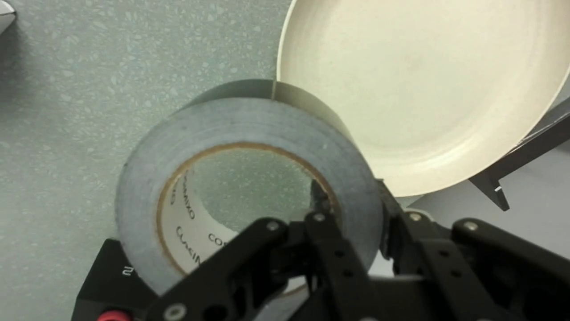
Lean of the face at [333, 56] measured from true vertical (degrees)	87 degrees
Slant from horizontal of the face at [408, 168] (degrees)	24 degrees
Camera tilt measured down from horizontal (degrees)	58 degrees
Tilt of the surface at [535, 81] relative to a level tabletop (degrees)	48 degrees
